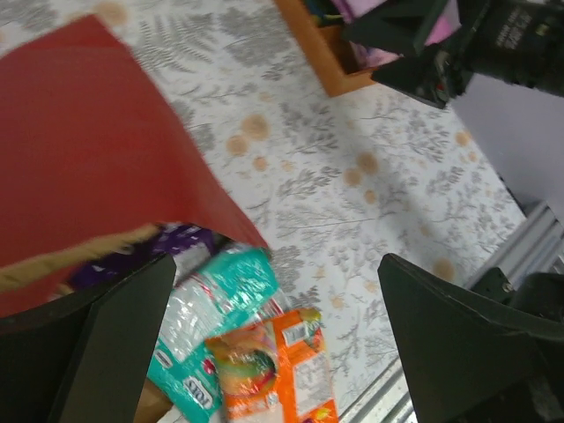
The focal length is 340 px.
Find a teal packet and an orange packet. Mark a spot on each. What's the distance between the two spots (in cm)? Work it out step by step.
Teal packet: at (226, 294), depth ~ 35.7 cm
Orange packet: at (270, 361), depth ~ 35.0 cm
Difference across the image ~ 8.2 cm
Depth difference = 35.7 - 35.0 = 0.7 cm
Total distance = sqrt(difference across the image**2 + depth difference**2) = sqrt(8.2**2 + 0.7**2) = 8.2 cm
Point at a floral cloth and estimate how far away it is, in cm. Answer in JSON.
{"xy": [353, 178], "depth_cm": 51.3}
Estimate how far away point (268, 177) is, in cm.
46.3
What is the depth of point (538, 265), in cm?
60.4
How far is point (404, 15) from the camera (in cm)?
26.3
